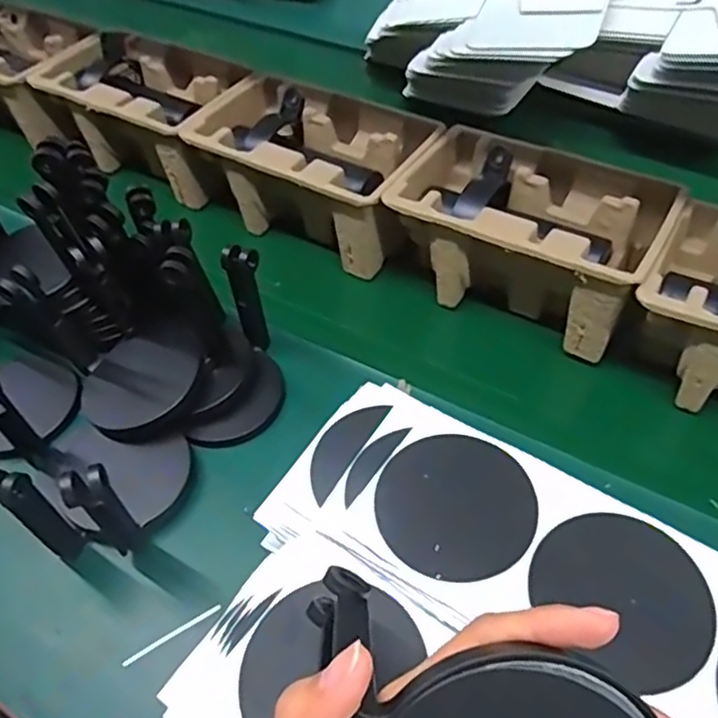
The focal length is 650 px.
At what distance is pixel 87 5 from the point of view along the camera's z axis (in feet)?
4.031

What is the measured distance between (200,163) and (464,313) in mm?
319

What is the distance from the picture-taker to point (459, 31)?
795 millimetres

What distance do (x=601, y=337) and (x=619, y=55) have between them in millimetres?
450

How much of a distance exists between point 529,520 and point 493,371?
252 millimetres

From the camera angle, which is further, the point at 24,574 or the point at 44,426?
the point at 44,426

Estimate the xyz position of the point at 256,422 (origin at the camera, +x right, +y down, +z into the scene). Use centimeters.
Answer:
(-8.5, 5.2, 54.0)

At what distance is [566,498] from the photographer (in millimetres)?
387

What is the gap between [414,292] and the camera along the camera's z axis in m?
0.658

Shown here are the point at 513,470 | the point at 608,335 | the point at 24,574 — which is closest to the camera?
the point at 513,470

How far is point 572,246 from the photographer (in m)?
0.509

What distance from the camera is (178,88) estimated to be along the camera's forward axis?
76.3 centimetres

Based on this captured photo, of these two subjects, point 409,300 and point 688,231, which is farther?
point 409,300

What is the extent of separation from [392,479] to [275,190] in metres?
0.381

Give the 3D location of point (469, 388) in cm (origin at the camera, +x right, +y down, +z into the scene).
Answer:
(10.6, 2.8, 62.2)

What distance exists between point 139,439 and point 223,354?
0.099 m

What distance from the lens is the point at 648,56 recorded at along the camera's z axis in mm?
764

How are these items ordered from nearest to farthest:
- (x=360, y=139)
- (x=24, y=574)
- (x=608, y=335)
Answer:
(x=24, y=574) < (x=608, y=335) < (x=360, y=139)

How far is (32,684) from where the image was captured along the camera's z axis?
43.2 cm

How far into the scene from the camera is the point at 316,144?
0.680 m

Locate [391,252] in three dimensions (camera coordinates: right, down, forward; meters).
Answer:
(0.033, -0.109, 0.669)

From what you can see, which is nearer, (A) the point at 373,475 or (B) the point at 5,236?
(A) the point at 373,475

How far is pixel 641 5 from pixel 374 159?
1.536 feet
